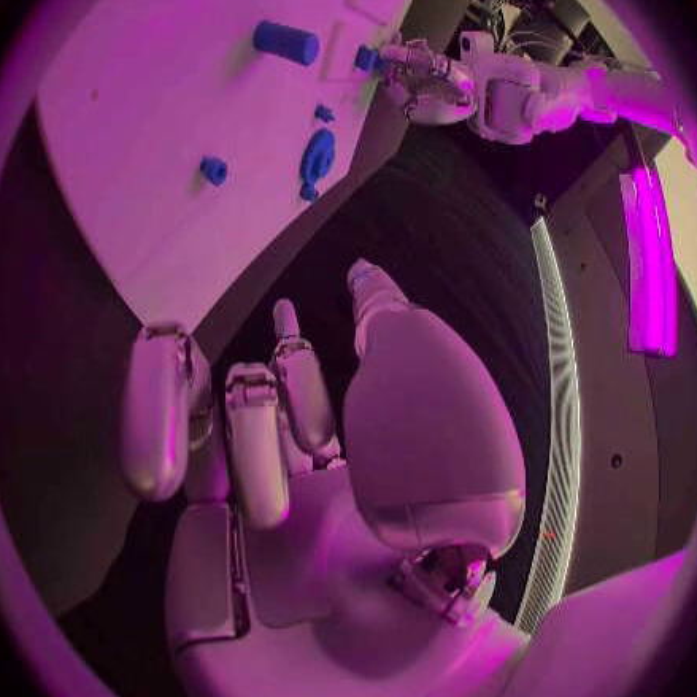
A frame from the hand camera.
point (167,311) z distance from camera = 5.5 inches
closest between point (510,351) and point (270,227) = point (270,227)
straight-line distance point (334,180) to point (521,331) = 63.0 inches
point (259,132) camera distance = 5.0 inches
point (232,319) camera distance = 11.3 inches
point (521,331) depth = 49.9 inches
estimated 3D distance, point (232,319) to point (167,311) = 5.9 inches
